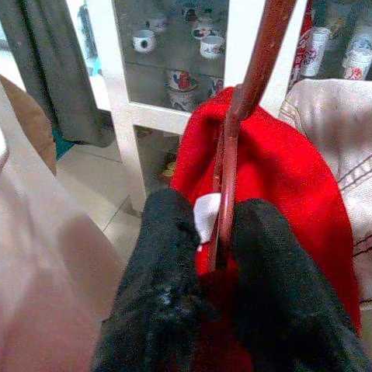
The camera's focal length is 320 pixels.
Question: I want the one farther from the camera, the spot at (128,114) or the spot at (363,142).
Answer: the spot at (128,114)

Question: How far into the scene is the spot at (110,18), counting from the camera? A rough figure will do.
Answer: ~64 cm

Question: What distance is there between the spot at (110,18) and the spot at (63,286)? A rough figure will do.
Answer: ~56 cm

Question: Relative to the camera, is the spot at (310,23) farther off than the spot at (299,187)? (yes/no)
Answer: yes

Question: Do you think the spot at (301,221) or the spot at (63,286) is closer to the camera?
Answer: the spot at (301,221)

